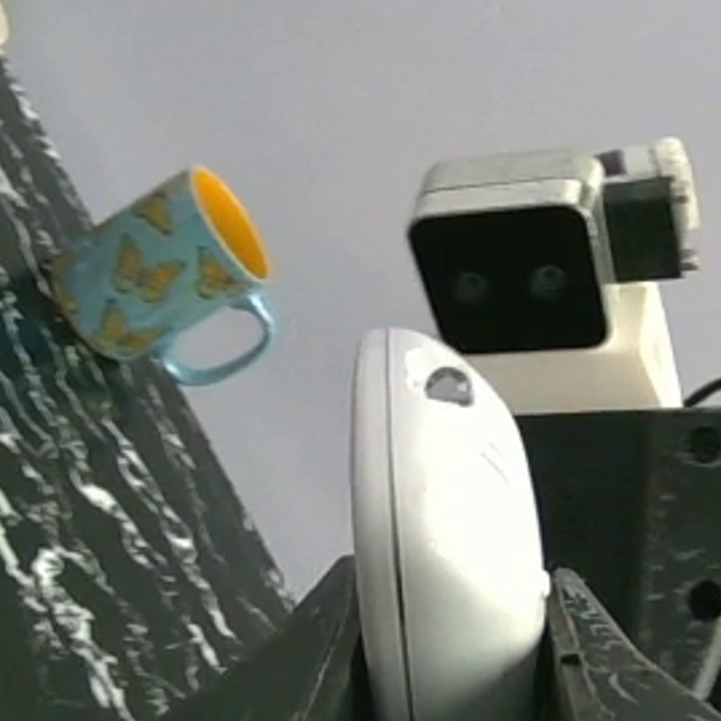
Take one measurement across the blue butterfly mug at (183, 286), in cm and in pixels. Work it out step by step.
Physical size ≈ 13.4 cm
Opposite edges: (88, 345), (260, 241)
Size in the image = √((260 − 88)² + (345 − 241)²) = 201 px
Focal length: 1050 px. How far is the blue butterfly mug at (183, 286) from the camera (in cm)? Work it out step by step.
Depth = focal length × physical size ÷ size in the image = 1050 × 13.4 ÷ 201 = 70.0 cm
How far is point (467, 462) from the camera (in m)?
0.111
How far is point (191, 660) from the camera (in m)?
0.605
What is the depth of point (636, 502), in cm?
21.2
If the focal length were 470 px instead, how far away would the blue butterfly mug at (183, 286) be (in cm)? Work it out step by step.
Depth = focal length × physical size ÷ size in the image = 470 × 13.4 ÷ 201 = 31.3 cm
